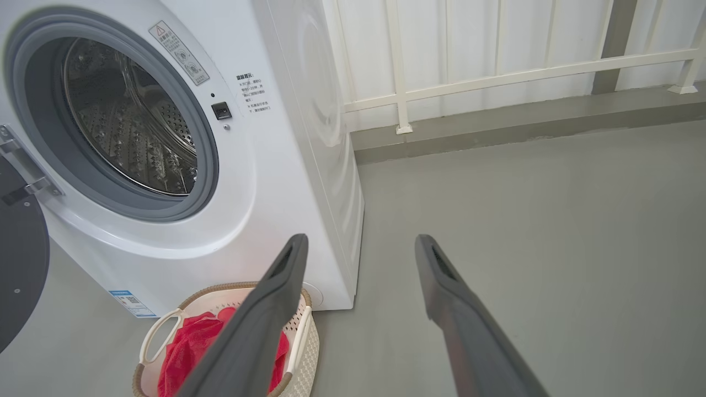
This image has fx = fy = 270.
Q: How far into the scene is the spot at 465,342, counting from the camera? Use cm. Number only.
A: 6.8
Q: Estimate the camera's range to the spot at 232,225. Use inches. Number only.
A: 20.0
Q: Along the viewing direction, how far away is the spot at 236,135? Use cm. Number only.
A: 40.5
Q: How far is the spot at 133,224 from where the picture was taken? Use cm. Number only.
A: 53.6
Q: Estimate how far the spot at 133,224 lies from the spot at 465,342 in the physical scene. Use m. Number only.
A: 0.662
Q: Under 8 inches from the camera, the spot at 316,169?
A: No.
